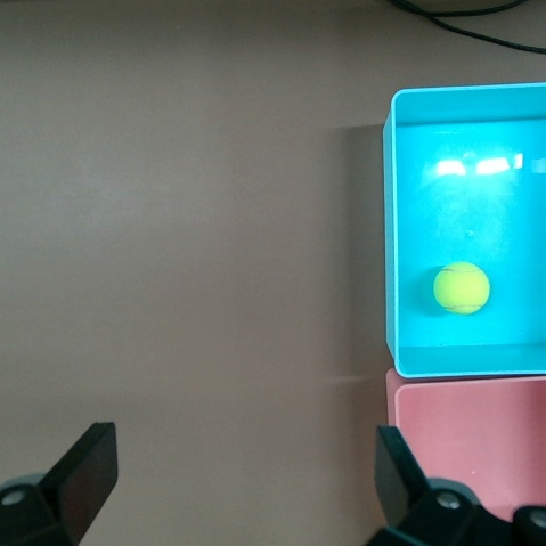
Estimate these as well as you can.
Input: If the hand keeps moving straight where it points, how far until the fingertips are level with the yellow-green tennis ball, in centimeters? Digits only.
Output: 36.5
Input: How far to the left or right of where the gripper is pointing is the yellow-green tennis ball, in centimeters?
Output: 23.5 right
